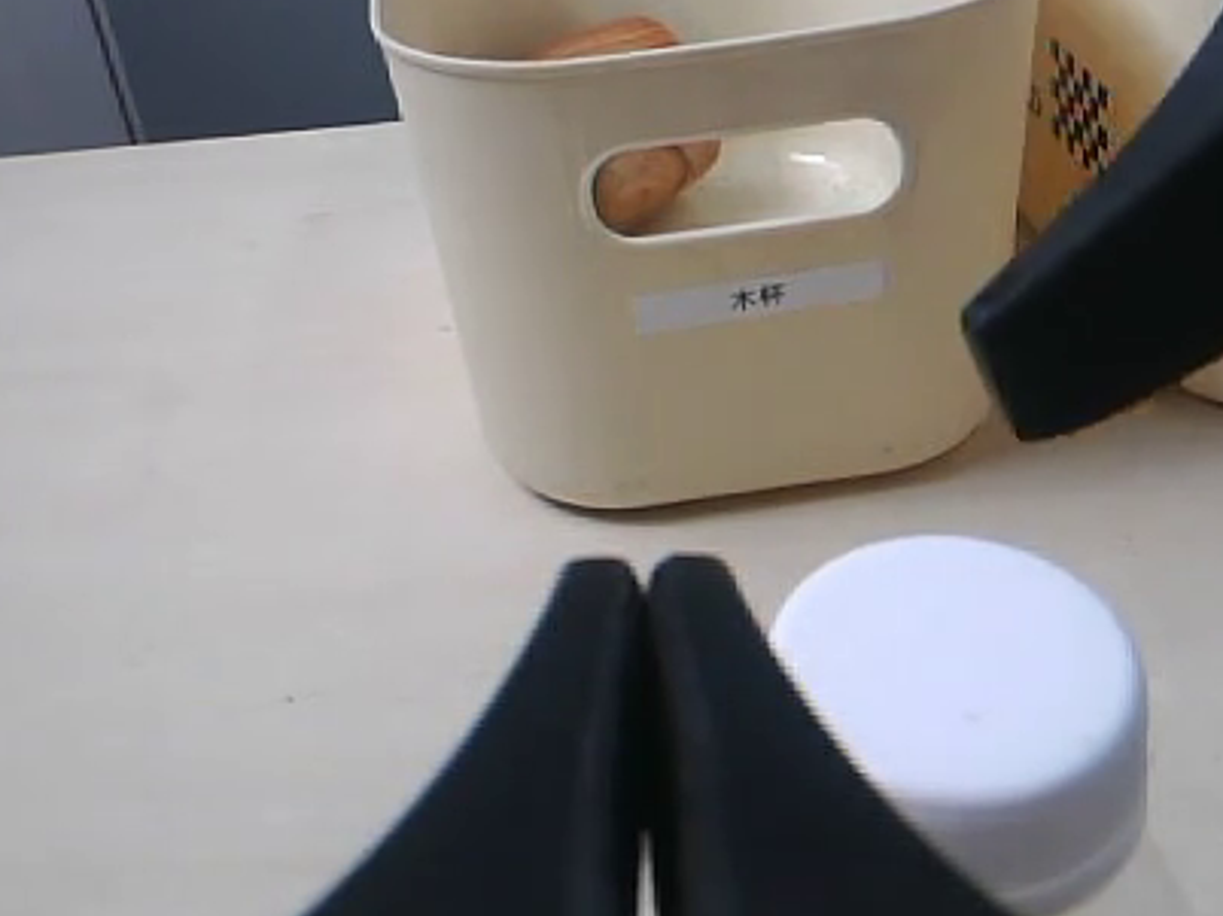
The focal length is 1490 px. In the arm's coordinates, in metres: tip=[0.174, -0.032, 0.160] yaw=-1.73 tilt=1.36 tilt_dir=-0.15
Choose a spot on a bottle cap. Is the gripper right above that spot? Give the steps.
Bottle cap: pixel (968, 710)
Where the gripper would land: below the picture
Error right in the picture ~ 0.037 m
Error up in the picture ~ 0.042 m
Picture right, in the arm's axes = (cos(yaw), sin(yaw)) = (cos(-1.73), sin(-1.73)) = (-0.159, -0.987)
Picture up, in the arm's axes = (-sin(yaw), cos(yaw)) = (0.987, -0.159)
Move = error right * picture right + error up * picture up = 0.037 * (-0.159, -0.987) + 0.042 * (0.987, -0.159) = (0.036, -0.043) m
New position = tip + move = (0.174, -0.032) + (0.036, -0.043) = (0.210, -0.075) m
Distance to move = sqrt(0.036**2 + (-0.043)**2) = 0.056 m
Lined up (within 0.02 m)? 0.056 >= 0.02, so no
